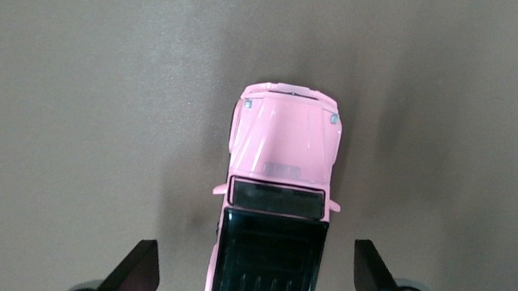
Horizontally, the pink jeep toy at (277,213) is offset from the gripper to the right.
